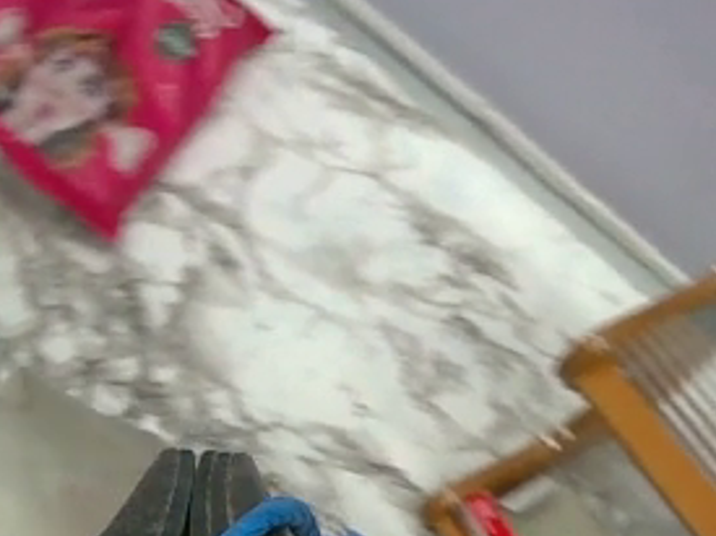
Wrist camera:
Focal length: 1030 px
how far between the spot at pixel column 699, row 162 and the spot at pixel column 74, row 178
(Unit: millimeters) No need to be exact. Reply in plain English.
It comes to 406 millimetres.
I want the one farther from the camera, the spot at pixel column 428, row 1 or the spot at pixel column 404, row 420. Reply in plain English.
I'd go with the spot at pixel column 428, row 1.
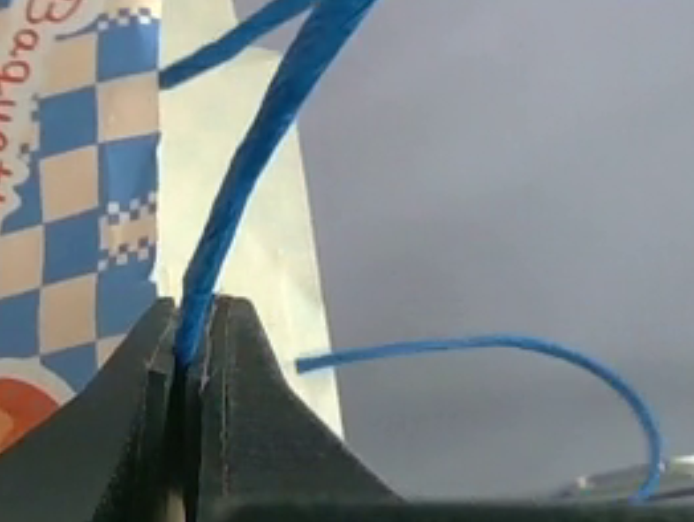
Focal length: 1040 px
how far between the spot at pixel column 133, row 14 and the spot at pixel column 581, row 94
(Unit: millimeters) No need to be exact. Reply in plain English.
It comes to 569 millimetres.
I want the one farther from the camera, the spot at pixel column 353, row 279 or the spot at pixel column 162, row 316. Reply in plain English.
I'd go with the spot at pixel column 353, row 279.
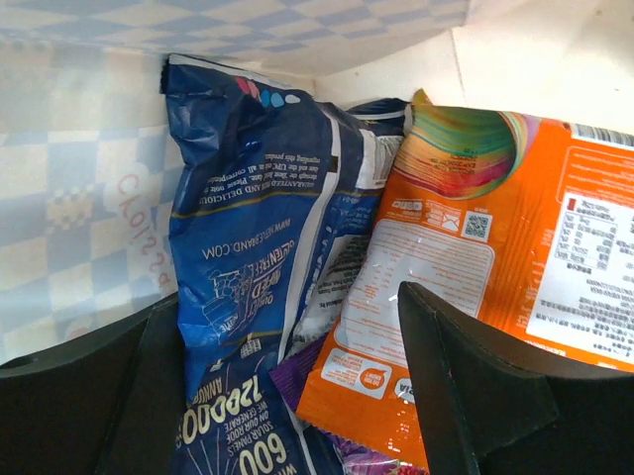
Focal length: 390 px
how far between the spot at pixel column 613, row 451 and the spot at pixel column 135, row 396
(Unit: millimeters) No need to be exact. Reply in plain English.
It comes to 90 millimetres.
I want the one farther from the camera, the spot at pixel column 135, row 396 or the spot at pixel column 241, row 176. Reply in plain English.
I'd go with the spot at pixel column 241, row 176.
